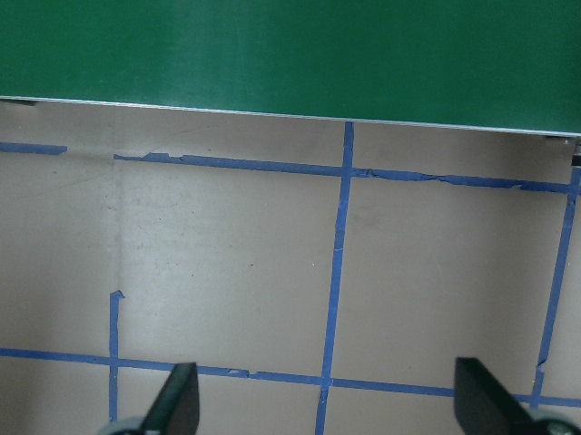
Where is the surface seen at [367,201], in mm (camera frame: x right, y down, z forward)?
(79, -16, 453)

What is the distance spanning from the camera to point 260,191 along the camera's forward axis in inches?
17.95

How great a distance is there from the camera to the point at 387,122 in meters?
0.37

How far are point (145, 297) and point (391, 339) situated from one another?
28.4 cm

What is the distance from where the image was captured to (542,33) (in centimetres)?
35.5

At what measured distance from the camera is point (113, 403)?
50.3 cm

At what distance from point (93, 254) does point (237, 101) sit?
252 mm

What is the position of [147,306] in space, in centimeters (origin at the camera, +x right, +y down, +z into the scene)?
(-16.8, 10.3, 48.2)

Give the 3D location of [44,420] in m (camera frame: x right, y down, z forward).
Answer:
(-0.306, 0.250, 0.510)

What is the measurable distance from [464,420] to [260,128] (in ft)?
1.18

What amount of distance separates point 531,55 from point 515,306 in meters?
0.27

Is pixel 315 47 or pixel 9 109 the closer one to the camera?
pixel 315 47

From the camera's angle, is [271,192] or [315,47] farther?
[271,192]

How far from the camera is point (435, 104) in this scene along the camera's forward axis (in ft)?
1.20

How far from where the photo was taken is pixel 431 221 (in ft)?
1.49

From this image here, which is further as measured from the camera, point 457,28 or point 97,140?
point 97,140

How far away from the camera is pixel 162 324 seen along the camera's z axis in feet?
1.59

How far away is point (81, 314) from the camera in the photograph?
486 mm

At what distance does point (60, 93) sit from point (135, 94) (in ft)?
0.23

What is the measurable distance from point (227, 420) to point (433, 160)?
38.2 cm

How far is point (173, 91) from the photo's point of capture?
1.211 feet
